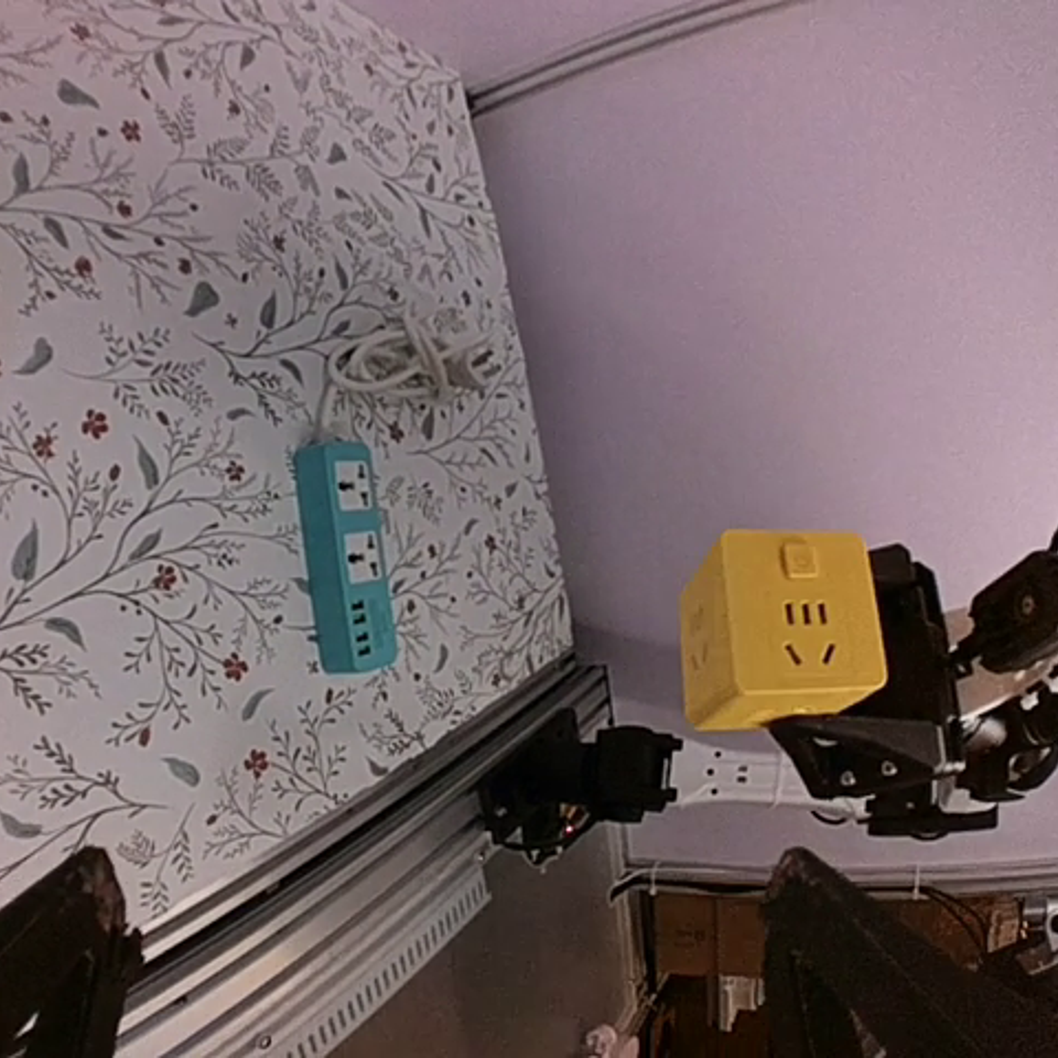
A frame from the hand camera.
In the OpenGL convention, where the camera looks down the negative z axis, which object has the more negative z value, the yellow cube adapter or the teal power strip? Answer: The teal power strip.
If this photo were flipped horizontally, left to right, would the teal power strip be on the right or left side of the yellow cube adapter? Answer: Right.
Does hugging the right side of the frame give more or less clearance from the yellow cube adapter than hugging the left side? Answer: Less.
If a photographer sorted just the yellow cube adapter and the teal power strip into near and far layers, would the teal power strip go in the foreground or the background? Answer: The background.
If the two vertical halves of the frame changed places, would the teal power strip be found to the left of the centre line? Answer: No.
